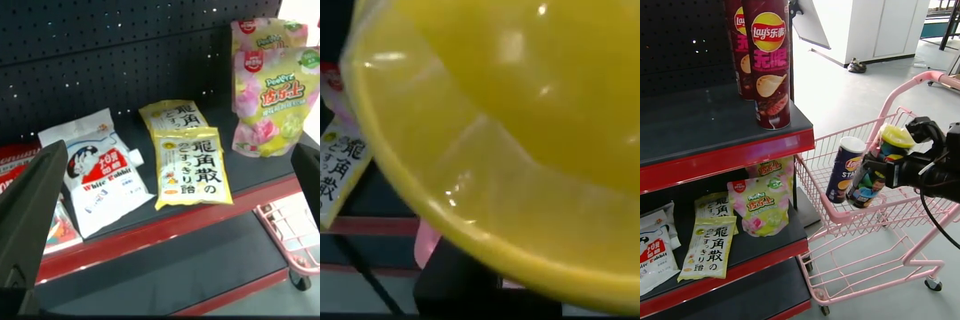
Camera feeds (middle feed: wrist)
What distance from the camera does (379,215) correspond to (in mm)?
516

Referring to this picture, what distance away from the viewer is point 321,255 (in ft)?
3.32

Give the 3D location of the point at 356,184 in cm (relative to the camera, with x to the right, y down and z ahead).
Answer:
(-20.3, 4.1, 55.5)

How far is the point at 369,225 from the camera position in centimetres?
53.0

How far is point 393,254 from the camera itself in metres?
0.93

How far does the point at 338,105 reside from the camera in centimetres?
42.7

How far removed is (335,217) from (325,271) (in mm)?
622

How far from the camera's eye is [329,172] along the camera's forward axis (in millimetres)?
555

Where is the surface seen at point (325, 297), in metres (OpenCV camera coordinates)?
(-0.459, 0.416, 1.019)

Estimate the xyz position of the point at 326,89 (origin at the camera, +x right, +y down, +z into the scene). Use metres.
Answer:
(-0.190, -0.089, 0.423)

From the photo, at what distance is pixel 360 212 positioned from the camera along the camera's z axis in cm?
53.2

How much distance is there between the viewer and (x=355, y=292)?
98.7 cm

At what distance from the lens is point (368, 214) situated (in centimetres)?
52.6
